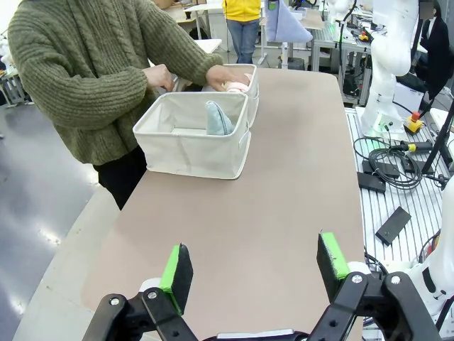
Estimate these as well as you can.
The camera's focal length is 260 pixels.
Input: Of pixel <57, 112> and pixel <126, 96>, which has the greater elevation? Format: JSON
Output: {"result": "pixel <57, 112>"}
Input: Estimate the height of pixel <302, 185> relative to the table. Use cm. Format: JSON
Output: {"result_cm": 0.0}
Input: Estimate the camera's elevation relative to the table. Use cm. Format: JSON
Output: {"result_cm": 49.3}
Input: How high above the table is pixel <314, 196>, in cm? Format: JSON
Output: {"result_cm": 0.0}
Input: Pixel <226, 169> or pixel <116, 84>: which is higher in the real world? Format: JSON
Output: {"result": "pixel <116, 84>"}
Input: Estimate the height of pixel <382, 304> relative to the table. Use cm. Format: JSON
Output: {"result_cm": 39.2}
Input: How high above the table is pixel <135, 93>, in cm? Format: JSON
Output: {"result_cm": 22.1}
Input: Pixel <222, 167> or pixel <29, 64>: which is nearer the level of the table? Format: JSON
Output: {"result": "pixel <222, 167>"}
